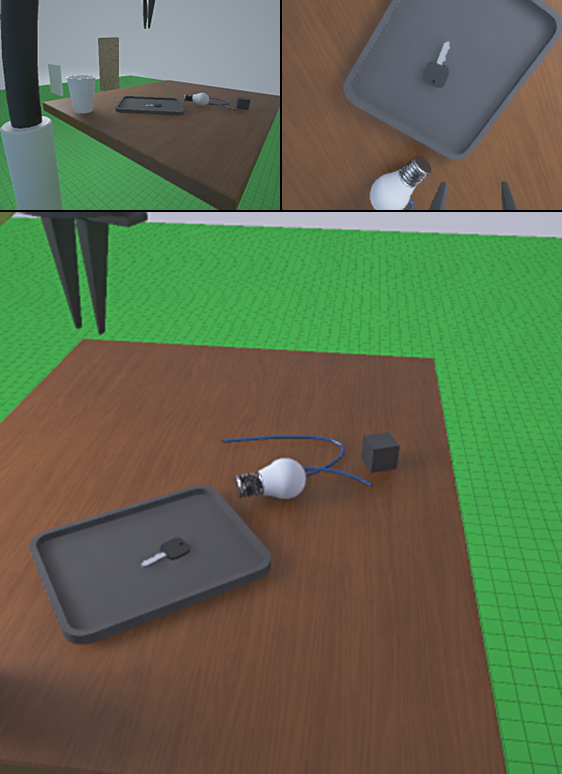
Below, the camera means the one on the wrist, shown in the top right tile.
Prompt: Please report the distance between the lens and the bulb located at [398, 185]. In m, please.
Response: 0.361

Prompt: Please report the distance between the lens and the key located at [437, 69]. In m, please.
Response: 0.333

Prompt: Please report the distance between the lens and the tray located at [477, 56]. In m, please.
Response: 0.325

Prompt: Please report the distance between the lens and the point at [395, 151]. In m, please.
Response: 0.386

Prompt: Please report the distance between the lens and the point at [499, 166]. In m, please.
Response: 0.378

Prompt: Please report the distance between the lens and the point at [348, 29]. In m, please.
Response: 0.336

